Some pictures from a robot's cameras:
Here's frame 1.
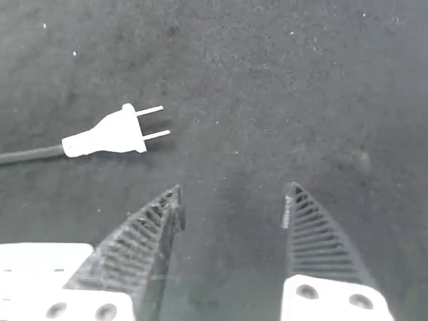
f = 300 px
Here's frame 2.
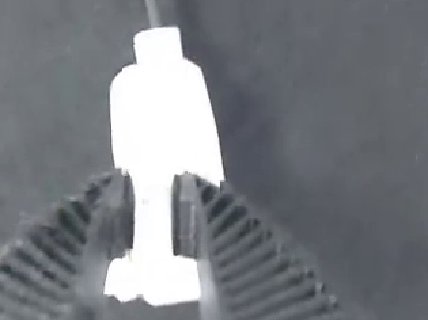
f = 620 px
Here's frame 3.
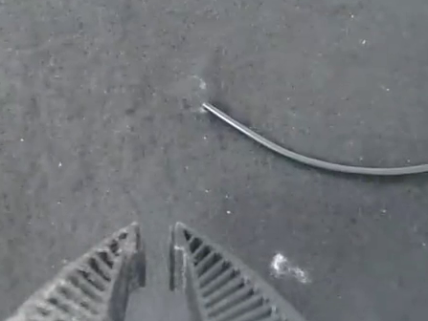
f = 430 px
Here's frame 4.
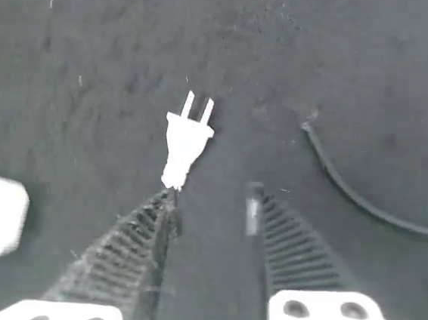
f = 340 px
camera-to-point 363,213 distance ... 8 in
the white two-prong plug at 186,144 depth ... 8 in
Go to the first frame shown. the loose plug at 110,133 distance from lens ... 6 in
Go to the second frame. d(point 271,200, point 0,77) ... 3 in
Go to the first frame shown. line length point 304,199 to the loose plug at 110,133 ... 4 in
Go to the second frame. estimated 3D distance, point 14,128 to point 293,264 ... 3 in
